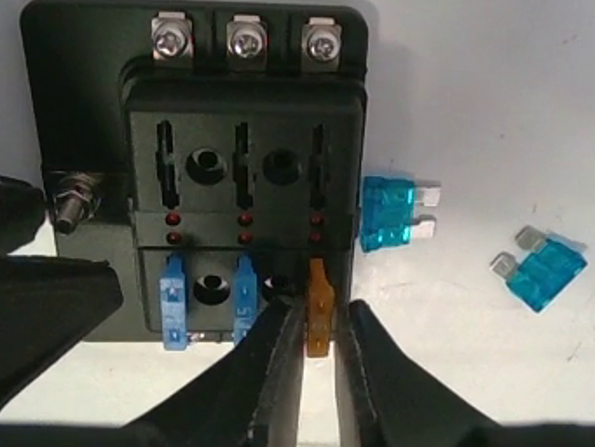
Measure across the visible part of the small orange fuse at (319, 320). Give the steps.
Physical size ≈ 2.1 cm
Edges: (318, 357), (322, 259)
Size in the image = √((322 − 318)² + (357 − 259)²) = 98 px
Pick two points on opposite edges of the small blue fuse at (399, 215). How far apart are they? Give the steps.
Physical size ≈ 1.6 cm
Edges: (399, 244), (401, 178)
Size in the image = √((401 − 399)² + (244 − 178)²) = 66 px
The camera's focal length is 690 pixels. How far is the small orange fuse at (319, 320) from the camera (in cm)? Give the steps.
Depth = focal length × physical size ÷ size in the image = 690 × 2.1 ÷ 98 = 14.8 cm
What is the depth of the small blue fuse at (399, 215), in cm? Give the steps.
Depth = focal length × physical size ÷ size in the image = 690 × 1.6 ÷ 66 = 16.7 cm
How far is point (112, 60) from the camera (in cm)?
13.7
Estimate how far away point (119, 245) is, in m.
0.157
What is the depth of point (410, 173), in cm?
16.2
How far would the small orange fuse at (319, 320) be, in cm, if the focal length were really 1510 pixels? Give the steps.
Depth = focal length × physical size ÷ size in the image = 1510 × 2.1 ÷ 98 = 32.4 cm
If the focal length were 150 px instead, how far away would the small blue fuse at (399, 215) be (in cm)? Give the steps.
Depth = focal length × physical size ÷ size in the image = 150 × 1.6 ÷ 66 = 3.6 cm
